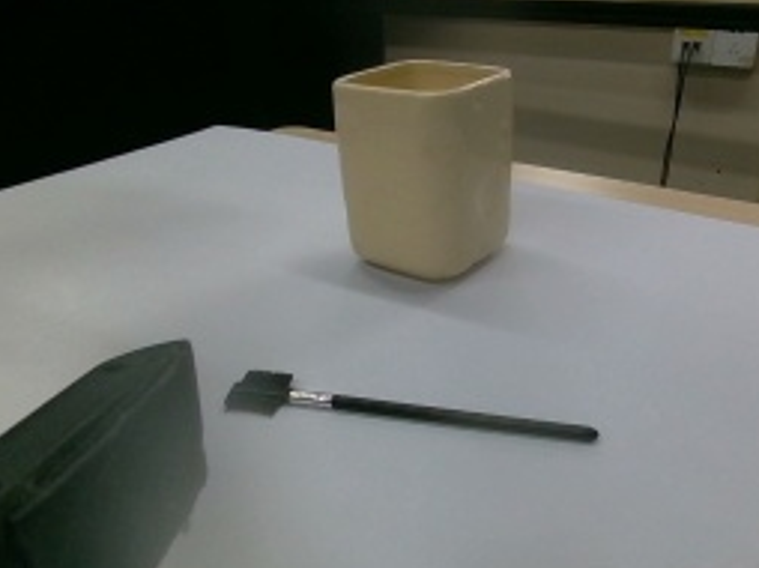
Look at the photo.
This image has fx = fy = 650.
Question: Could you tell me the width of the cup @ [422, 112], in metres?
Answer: Around 0.098 metres across.

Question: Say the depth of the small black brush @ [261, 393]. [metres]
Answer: I'd estimate 0.294 metres.

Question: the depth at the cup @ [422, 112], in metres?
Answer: Close to 0.329 metres.

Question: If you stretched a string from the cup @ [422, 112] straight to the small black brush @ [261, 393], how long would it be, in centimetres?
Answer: 15.9 centimetres

